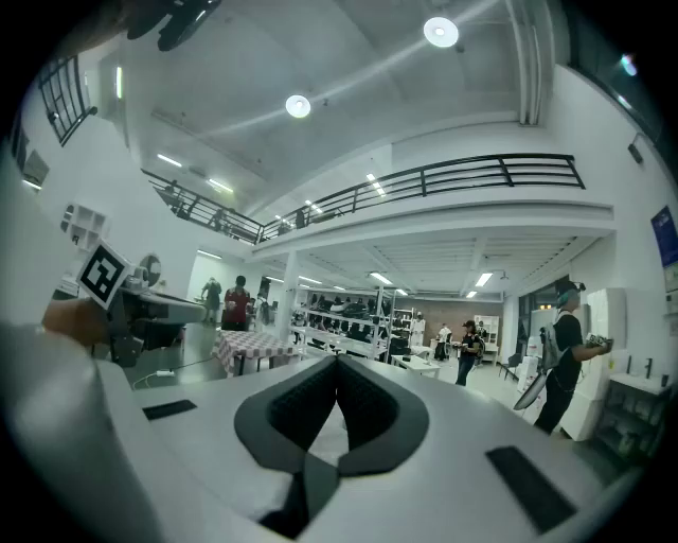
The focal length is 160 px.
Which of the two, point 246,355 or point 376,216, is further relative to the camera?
point 376,216

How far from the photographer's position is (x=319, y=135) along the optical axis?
3.158 metres

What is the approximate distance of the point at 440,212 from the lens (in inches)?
70.11

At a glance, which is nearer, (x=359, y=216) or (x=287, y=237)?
(x=359, y=216)

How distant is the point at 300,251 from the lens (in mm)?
3438

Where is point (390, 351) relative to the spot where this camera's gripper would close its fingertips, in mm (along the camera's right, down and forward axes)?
(1128, 1586, 3126)

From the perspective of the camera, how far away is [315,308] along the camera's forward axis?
9.493ft

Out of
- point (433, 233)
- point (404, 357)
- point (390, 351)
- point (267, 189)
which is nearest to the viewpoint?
point (433, 233)

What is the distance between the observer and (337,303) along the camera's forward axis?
269.9cm

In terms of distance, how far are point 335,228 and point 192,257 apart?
305.6 centimetres

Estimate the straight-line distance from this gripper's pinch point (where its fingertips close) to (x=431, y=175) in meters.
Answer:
2.995

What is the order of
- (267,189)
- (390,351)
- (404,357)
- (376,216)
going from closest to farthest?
(376,216) → (404,357) → (390,351) → (267,189)

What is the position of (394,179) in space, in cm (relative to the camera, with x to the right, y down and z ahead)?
(100.9, -176.1, 256.8)

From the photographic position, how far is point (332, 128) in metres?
2.926

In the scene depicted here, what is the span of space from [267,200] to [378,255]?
5100 millimetres

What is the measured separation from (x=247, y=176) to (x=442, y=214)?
251.06 inches

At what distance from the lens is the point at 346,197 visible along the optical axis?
10.251ft

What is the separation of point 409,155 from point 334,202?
6.037 ft

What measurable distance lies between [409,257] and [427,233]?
1564 mm

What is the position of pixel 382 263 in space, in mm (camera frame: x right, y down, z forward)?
(1003, -298, 3583)

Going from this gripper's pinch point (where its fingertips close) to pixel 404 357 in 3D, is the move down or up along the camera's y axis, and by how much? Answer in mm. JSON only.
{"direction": "down", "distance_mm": 1481}

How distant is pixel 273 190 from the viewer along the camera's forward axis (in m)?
5.513

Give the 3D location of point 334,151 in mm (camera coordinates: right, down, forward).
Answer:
(-128, -3297, 3578)

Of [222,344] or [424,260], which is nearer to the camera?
[222,344]

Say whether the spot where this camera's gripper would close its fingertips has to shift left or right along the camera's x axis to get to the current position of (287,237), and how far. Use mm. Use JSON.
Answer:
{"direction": "left", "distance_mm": 1209}

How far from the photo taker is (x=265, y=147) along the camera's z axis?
3.684m

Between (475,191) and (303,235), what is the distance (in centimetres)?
301.5
